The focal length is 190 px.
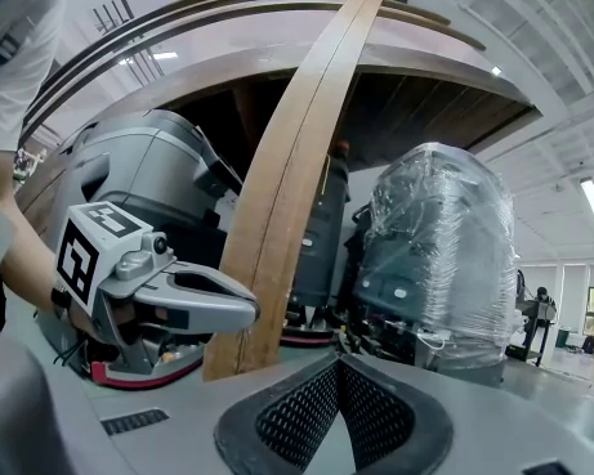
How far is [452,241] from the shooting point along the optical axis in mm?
530

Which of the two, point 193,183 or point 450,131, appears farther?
point 450,131

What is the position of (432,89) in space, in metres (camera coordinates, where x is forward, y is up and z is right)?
(0.875, 0.955, 0.768)

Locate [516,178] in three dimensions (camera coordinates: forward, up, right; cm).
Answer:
(171.8, 101.2, 311.3)

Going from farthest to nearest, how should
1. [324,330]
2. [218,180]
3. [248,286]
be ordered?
[324,330] > [218,180] > [248,286]

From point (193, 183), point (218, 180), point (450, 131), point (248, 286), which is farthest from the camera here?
point (450, 131)

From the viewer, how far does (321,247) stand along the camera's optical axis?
3.307 feet

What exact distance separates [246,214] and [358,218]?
1491 mm

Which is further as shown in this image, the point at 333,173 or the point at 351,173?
the point at 351,173

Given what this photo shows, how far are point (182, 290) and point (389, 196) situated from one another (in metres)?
0.88

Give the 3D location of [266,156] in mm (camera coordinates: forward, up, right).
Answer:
(427, 178, -72)

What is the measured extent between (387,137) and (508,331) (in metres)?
1.65

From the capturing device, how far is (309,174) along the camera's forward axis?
42.0 cm

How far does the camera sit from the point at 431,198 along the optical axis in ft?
2.03

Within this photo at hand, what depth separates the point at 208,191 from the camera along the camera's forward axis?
0.57m

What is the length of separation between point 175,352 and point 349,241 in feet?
4.55

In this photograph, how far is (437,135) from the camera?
5.022ft

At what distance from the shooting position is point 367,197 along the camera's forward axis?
1877 mm

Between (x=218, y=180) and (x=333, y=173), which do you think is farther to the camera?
(x=333, y=173)

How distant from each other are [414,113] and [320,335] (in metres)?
1.62

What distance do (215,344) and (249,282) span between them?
15.1cm

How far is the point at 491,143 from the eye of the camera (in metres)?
1.55

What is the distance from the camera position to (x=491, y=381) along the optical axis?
44.0 centimetres
